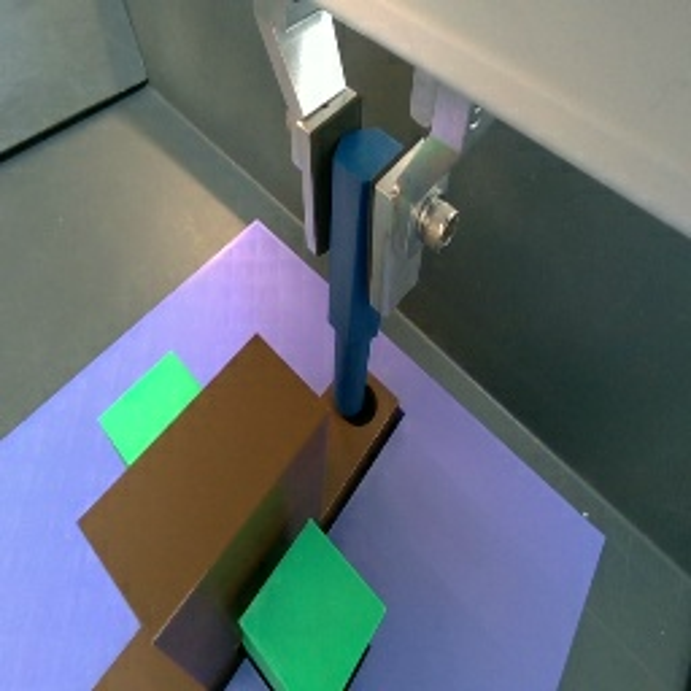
**Question:** How far does point column 260, row 481 lie from the point of view of this shot? [centimeters] Format: JSON
**Answer:** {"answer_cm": 10.8}

**Question:** How far does point column 41, row 184 lie from the point of view of this shot? [centimeters] Format: JSON
**Answer:** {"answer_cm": 34.1}

**Question:** How far does point column 171, row 230 lie from the point of view of this shot? [centimeters] Format: JSON
**Answer:** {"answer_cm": 33.1}

**Question:** How far does point column 306, row 622 lie from the point of view of this shot? [centimeters] Format: JSON
**Answer:** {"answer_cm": 11.9}

